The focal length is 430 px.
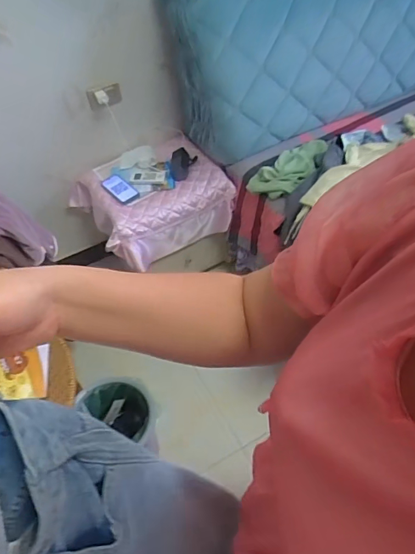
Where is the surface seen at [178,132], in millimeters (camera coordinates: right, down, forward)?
(-117, -586, 1734)

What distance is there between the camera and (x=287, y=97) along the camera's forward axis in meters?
1.427

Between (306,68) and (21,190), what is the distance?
1.082 meters

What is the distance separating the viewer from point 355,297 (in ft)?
0.992

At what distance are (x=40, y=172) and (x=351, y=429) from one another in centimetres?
155.7

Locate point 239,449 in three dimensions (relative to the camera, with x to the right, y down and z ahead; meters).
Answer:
(0.100, 0.547, 1.357)

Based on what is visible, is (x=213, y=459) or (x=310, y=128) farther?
(x=310, y=128)

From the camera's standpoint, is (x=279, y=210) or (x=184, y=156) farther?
(x=184, y=156)

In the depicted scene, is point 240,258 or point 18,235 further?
point 240,258

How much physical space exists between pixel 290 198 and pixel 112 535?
1.090 meters

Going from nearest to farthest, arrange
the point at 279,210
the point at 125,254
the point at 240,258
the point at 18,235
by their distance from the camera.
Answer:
the point at 18,235 < the point at 279,210 < the point at 125,254 < the point at 240,258

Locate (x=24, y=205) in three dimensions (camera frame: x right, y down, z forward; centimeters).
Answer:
(-68.5, -26.6, 160.2)

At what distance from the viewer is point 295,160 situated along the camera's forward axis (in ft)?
4.652

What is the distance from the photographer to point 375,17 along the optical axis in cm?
141.0

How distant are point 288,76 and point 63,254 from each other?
1.116 m

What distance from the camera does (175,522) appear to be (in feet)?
1.755

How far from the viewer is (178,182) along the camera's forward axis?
61.20 inches

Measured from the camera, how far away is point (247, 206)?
1570mm

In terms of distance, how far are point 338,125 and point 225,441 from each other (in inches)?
46.90

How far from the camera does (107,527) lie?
406 mm

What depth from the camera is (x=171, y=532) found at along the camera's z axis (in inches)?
20.74

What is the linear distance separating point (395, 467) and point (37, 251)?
125.2 cm

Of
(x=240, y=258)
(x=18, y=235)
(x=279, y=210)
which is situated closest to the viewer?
(x=18, y=235)
